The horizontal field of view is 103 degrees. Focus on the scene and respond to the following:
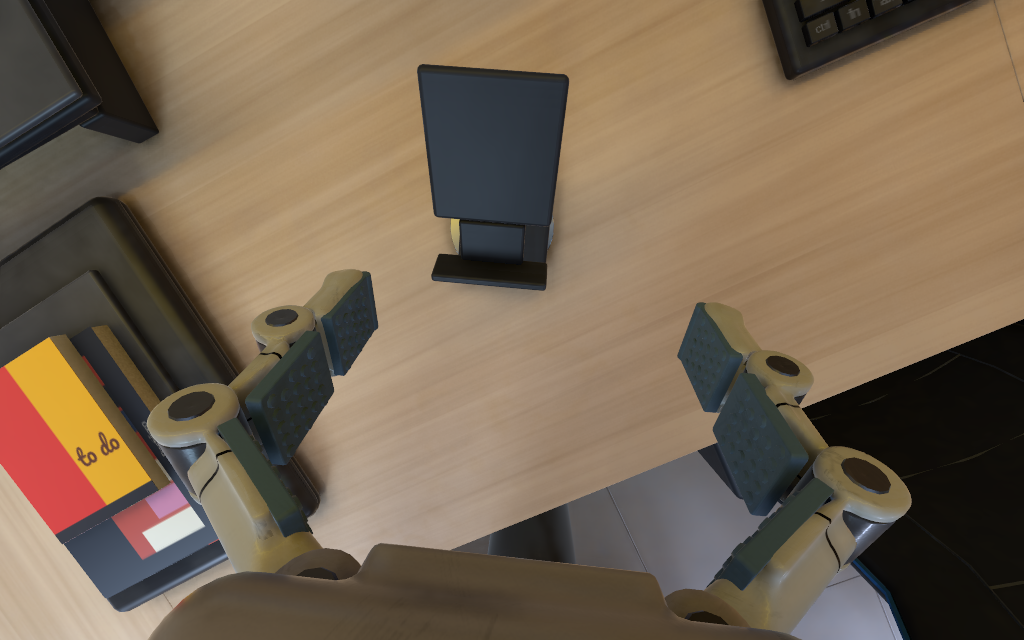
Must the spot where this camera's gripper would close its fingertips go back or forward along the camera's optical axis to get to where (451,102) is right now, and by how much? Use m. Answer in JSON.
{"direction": "forward", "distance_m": 0.054}

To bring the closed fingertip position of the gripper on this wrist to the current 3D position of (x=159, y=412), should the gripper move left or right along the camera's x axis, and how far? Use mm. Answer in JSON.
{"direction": "left", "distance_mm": 75}

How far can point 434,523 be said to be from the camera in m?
0.406

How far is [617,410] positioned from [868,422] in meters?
0.407

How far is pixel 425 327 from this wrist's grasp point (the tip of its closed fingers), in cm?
25.1

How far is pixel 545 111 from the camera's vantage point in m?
0.193

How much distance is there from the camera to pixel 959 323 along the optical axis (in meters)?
0.352

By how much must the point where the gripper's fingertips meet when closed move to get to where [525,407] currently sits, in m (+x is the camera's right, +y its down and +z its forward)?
(0.007, 0.084, 0.243)

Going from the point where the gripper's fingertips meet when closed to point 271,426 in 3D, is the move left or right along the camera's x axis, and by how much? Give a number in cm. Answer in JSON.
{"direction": "left", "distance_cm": 5.9}

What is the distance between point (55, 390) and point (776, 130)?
0.627 meters

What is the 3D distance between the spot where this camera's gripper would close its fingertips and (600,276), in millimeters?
235

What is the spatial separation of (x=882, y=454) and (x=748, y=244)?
1.181ft

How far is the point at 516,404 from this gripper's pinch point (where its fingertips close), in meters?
0.256

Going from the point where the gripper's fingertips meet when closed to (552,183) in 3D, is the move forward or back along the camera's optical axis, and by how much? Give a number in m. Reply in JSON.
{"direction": "forward", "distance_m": 0.079}

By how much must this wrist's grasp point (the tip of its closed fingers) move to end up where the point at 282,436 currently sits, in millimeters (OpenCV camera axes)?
(-59, 29, -45)

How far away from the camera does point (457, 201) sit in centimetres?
23.2

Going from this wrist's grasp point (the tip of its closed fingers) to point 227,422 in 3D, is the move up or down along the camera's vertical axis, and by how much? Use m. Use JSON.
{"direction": "down", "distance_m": 0.023}

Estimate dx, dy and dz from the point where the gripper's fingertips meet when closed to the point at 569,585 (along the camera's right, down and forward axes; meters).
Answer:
(0.001, 0.035, -0.089)

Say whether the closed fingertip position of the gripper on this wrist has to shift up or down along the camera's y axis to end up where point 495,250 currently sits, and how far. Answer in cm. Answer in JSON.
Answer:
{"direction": "up", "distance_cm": 4.1}

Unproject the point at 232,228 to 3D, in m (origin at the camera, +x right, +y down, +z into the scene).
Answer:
(-0.254, -0.083, 0.371)
